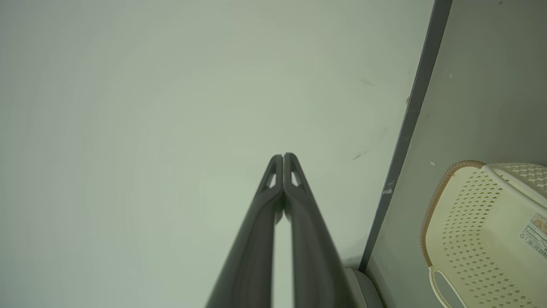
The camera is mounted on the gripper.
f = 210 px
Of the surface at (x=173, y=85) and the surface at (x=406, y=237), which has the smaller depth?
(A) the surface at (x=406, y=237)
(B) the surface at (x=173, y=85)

B

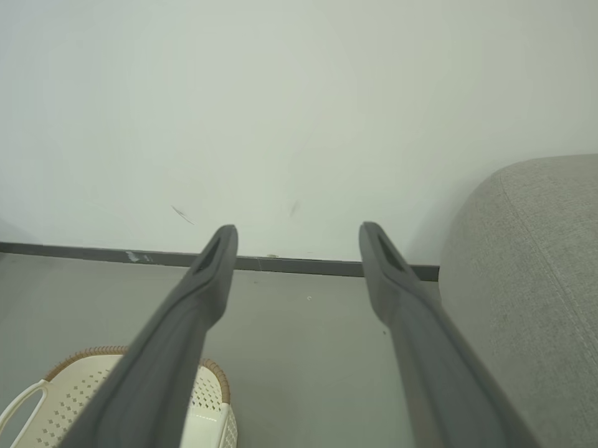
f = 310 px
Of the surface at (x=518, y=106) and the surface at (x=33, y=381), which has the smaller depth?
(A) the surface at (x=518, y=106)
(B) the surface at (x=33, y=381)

A

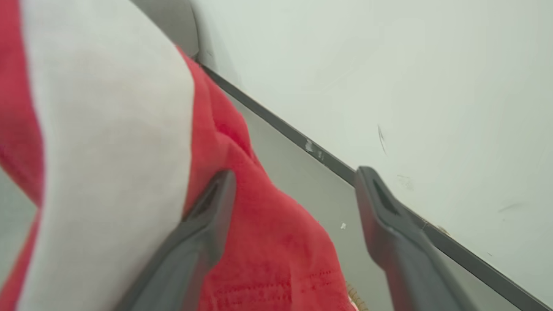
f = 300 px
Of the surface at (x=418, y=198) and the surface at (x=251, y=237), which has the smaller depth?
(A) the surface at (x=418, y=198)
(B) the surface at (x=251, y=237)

B

